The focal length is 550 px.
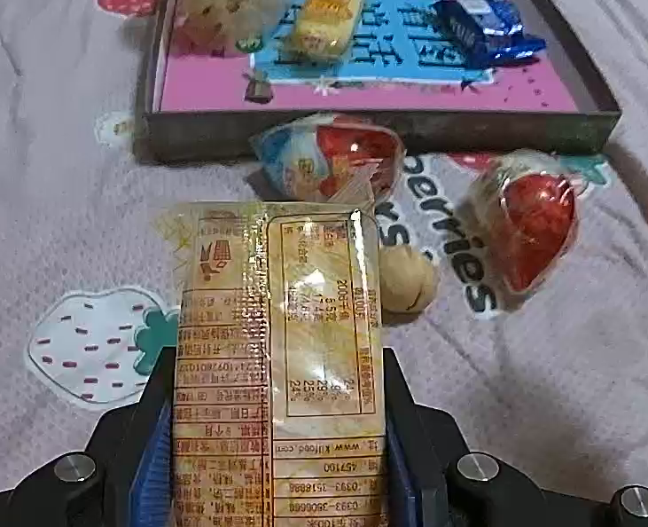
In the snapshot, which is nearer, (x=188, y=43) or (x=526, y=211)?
(x=526, y=211)

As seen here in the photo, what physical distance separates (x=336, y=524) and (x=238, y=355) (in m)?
0.04

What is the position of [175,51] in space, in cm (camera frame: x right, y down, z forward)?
(-10.2, -14.6, 34.8)

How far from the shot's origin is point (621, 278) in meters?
0.27

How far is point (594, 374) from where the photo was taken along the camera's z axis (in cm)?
23.8

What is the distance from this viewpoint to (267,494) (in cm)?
9.0

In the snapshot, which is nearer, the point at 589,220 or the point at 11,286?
the point at 11,286

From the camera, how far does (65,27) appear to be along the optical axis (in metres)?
0.36

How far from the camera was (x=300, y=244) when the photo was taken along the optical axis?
0.11 metres

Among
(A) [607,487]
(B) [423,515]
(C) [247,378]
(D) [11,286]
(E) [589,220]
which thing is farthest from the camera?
(E) [589,220]

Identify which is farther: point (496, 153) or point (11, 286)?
point (496, 153)

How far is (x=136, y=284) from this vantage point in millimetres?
249

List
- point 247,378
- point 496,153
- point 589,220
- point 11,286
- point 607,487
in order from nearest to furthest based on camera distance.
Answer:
point 247,378
point 607,487
point 11,286
point 589,220
point 496,153

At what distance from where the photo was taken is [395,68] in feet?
1.18

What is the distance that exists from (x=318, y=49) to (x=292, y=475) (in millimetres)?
300

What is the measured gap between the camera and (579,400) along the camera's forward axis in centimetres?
22.9

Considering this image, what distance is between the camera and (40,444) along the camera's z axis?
19.8cm

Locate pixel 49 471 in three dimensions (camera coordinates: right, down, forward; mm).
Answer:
(-43, 34, 76)

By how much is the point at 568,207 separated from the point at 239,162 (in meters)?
0.18

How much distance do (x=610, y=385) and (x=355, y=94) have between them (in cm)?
23.1

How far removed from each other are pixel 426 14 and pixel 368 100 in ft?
0.42

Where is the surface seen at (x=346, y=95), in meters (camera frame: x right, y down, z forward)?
(0.015, -0.107, 0.339)

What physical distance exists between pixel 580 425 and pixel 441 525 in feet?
0.59
